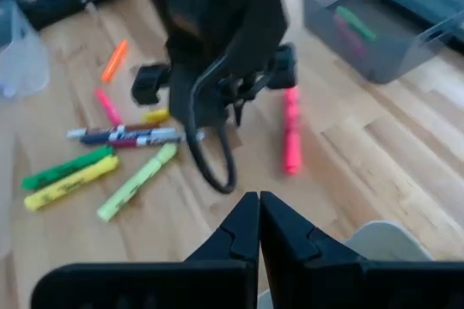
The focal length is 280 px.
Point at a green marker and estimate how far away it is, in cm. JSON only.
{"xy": [49, 176], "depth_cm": 35.9}
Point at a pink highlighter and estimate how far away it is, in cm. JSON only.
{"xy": [293, 138], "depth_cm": 33.5}
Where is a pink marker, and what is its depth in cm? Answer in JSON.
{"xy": [104, 99], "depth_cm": 42.0}
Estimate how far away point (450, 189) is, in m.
0.296
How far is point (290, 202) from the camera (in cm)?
31.4
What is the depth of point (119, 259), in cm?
30.9
